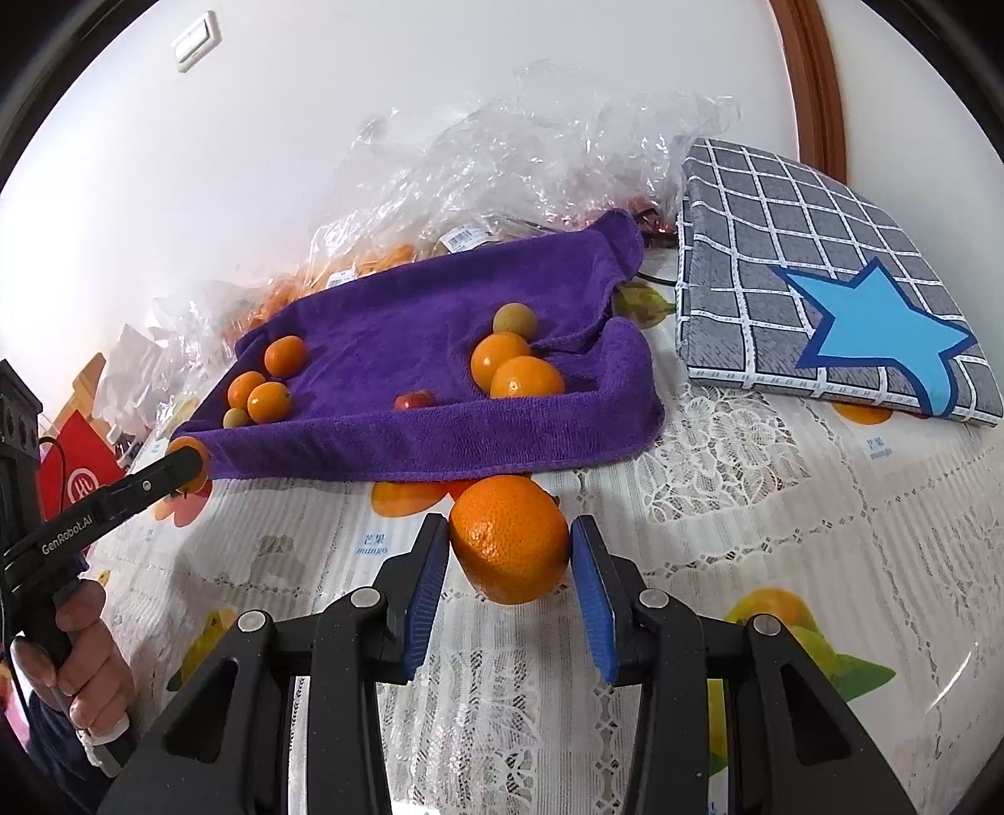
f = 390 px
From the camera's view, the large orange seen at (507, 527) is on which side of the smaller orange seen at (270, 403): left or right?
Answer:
right
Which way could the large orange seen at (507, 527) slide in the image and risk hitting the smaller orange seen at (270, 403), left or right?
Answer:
left
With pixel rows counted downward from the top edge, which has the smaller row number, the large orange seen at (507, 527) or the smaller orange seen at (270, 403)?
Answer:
the smaller orange
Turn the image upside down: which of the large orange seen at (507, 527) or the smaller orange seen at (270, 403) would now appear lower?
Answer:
the smaller orange
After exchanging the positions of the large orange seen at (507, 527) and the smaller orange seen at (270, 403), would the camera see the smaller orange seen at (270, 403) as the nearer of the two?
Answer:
yes
